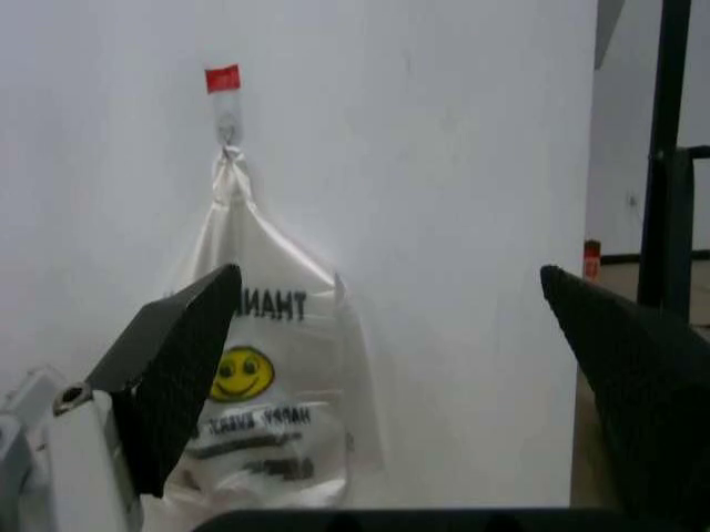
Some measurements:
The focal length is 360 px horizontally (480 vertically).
Input: Which is the closer of the two, point (604, 248) or the hanging bag at (262, 367)?
Output: the hanging bag at (262, 367)
Input: Which is the closer of the two, point (634, 422) or point (374, 269)?
Output: point (634, 422)
Input: Which is the closer of the two, point (595, 169) or point (375, 34)?
Output: point (375, 34)
Input: Could you estimate how far point (525, 431) is from the camera?
Output: 56.1 centimetres
Input: Is distance camera to point (525, 245) smaller than 20 centimetres?
Output: no
